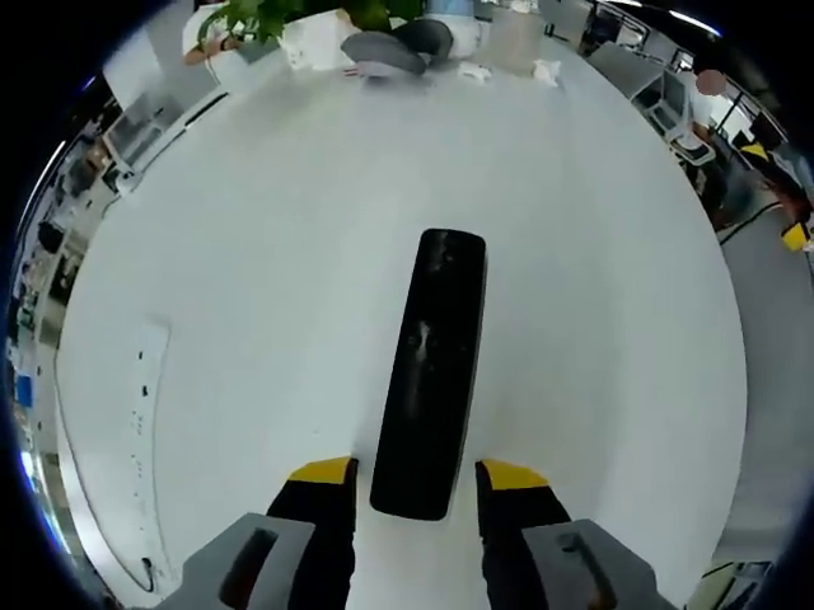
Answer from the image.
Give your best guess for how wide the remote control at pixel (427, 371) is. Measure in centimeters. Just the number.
4
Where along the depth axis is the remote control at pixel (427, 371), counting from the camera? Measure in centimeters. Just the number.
11
